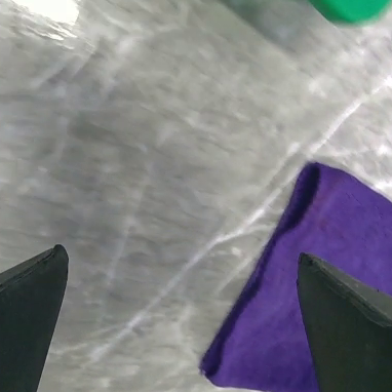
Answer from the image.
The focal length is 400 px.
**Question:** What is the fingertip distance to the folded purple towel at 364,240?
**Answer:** 18.9 cm

